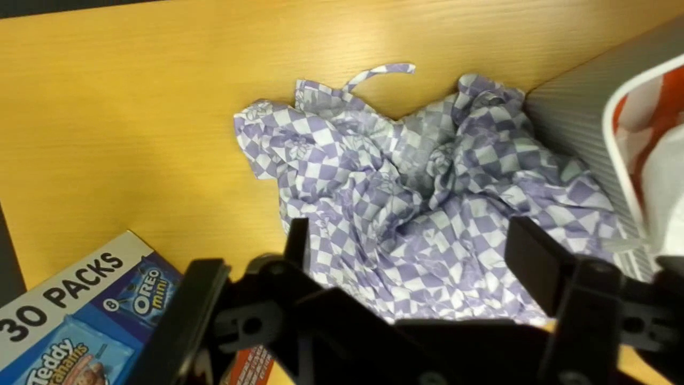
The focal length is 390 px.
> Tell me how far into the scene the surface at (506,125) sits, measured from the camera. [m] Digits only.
0.324
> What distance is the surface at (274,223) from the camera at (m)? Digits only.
0.444
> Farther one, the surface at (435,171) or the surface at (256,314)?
surface at (435,171)
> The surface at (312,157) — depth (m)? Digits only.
0.371
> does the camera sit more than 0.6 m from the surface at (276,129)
no
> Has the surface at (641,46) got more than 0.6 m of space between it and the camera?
no
